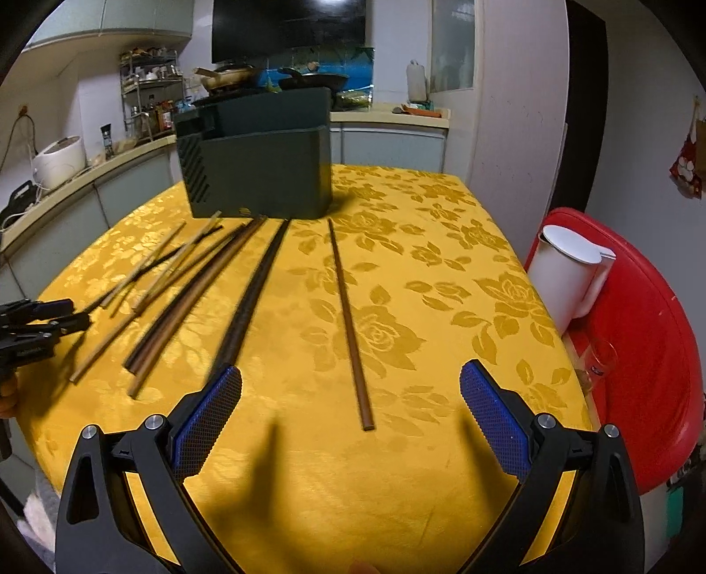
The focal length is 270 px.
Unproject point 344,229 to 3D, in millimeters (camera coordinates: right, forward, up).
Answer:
(-6, 310, 70)

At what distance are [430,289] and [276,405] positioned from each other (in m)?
0.154

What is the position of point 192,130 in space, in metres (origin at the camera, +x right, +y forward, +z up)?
(-0.210, 0.270, 0.211)

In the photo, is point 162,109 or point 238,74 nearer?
point 238,74

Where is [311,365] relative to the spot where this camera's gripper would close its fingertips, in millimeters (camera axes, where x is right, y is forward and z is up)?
(-25, 37, -11)

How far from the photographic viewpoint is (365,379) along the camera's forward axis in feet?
0.520

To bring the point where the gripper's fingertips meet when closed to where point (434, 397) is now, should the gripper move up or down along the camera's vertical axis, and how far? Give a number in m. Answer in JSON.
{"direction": "down", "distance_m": 0.027}

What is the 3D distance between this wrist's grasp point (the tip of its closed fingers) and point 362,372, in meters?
0.036

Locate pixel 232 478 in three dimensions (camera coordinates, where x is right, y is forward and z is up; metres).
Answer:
(-0.061, 0.105, -0.097)

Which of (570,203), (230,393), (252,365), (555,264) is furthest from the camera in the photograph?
(570,203)

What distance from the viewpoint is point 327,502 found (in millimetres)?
101

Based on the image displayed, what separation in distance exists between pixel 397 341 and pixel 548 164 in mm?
841

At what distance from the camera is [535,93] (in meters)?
0.483

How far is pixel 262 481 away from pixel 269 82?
5.627 ft

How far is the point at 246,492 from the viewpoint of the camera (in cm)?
10.1

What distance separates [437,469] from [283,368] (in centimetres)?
11.0

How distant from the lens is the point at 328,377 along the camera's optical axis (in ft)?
0.524

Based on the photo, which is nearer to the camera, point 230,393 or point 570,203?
point 230,393

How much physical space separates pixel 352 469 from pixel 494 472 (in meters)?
0.078

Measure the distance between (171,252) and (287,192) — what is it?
0.522 ft

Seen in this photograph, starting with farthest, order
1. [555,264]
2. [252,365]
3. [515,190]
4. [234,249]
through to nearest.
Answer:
1. [515,190]
2. [555,264]
3. [234,249]
4. [252,365]

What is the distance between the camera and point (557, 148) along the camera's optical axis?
0.570 metres

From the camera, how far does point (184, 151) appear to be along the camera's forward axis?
11.27 inches

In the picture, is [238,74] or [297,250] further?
[238,74]

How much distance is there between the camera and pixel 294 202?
0.320 meters

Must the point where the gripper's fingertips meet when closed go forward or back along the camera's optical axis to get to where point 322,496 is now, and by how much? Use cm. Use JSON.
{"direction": "back", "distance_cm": 2.6}

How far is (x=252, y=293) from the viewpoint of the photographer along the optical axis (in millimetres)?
215
